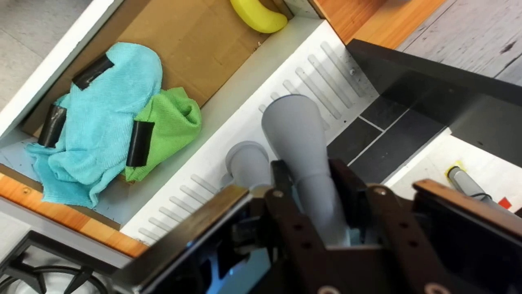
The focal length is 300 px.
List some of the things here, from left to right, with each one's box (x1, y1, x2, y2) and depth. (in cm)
blue cloth: [26, 42, 162, 208], 33.5 cm
green cloth: [124, 87, 202, 182], 30.5 cm
yellow banana: [231, 0, 288, 33], 35.7 cm
gray cylindrical tool: [447, 166, 509, 212], 129.5 cm

